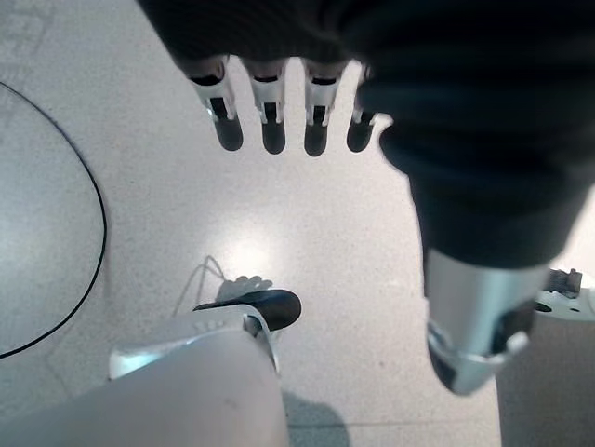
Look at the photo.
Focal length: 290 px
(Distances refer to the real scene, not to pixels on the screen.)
distance from the spot at pixel 178,310 to the spot at pixel 407,242 is roughly 0.485 m
The estimated depth of the spot at pixel 547,46 from the camera is 0.047 m.
The distance from the camera to the spot at pixel 16,21 comes out to 0.568 m.
The photo places the spot at pixel 314,266 at a depth of 0.578 m.
Between the spot at pixel 407,242 and the spot at pixel 178,310, the lens is nearest to the spot at pixel 178,310.
The camera is separated from the spot at pixel 78,229 by 0.502 m.
Measured point to point, the spot at pixel 547,46 and the spot at pixel 316,299 are 0.535 m apart.
The distance from the camera to the spot at pixel 316,299 comes out to 0.562 m.
